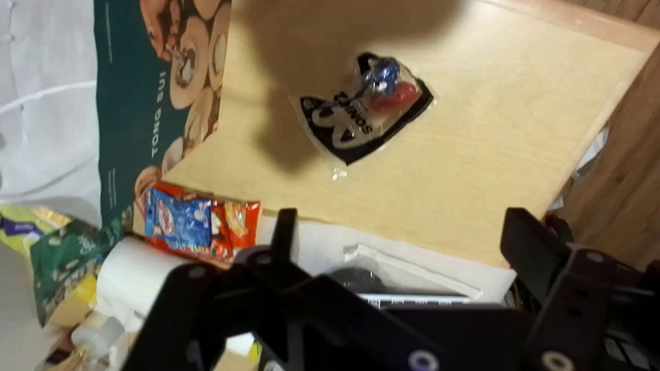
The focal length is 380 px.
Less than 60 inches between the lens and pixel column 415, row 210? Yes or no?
Yes
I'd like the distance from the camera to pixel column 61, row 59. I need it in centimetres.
37.9
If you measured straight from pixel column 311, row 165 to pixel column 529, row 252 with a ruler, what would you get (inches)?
18.3
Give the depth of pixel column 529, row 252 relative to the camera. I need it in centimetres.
13.9
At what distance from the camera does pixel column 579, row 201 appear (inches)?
55.7
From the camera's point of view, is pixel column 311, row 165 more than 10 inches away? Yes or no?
Yes
